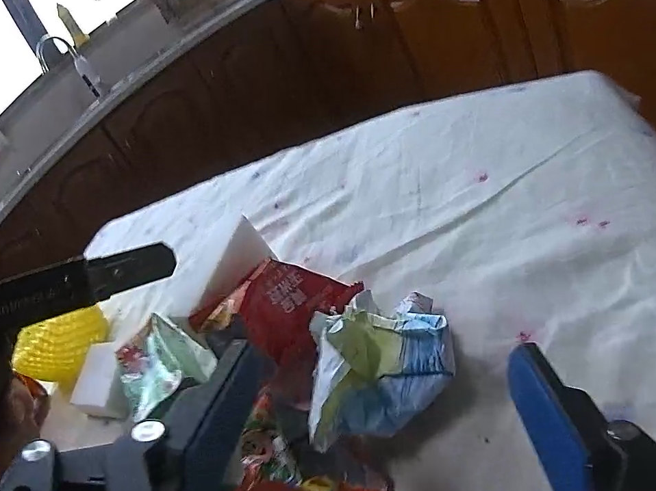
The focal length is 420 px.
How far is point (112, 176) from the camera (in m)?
1.099
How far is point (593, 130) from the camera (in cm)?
25.0
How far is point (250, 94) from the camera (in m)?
1.285
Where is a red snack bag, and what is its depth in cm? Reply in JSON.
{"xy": [298, 307], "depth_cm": 21.0}
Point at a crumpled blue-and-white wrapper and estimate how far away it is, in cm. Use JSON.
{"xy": [384, 362], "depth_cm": 16.1}
